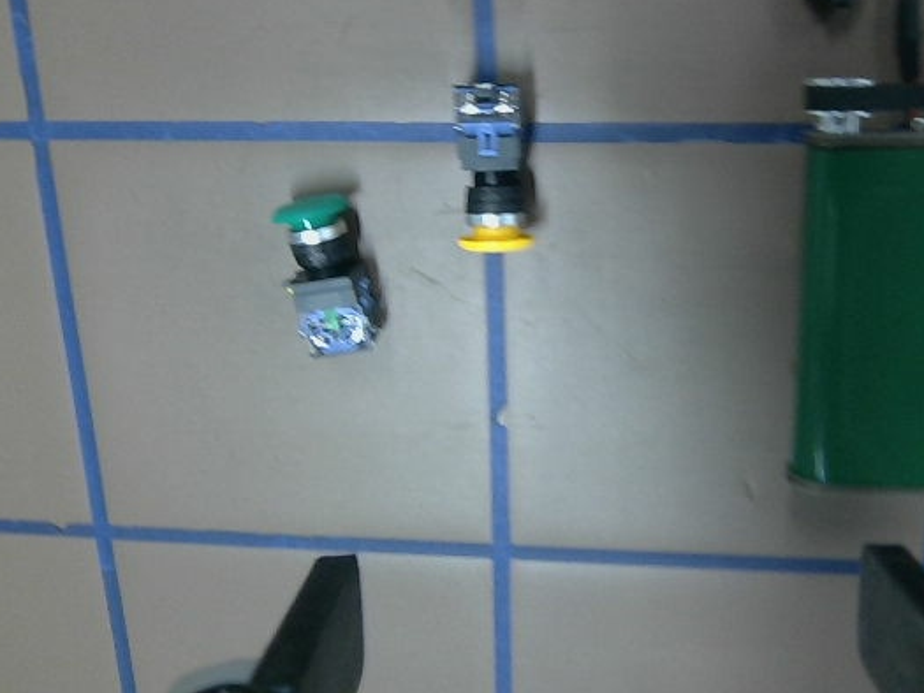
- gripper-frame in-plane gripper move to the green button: 0.124 m left, 0.061 m up
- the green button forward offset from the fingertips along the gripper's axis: 0.244 m
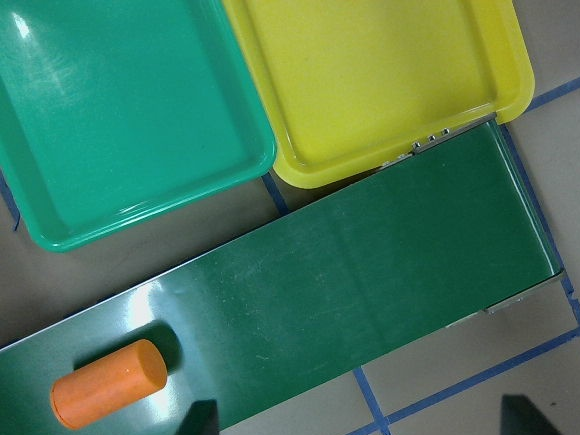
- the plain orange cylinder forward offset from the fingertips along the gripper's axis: 0.207 m
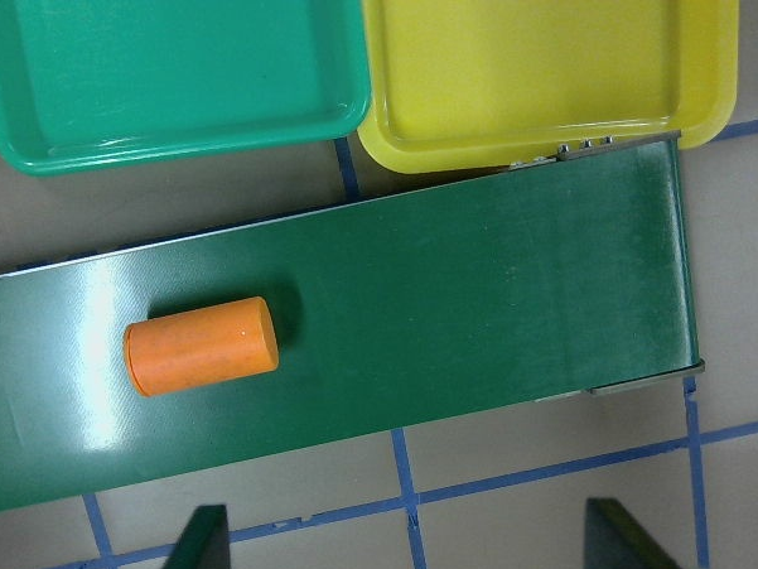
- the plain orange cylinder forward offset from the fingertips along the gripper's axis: 0.179 m
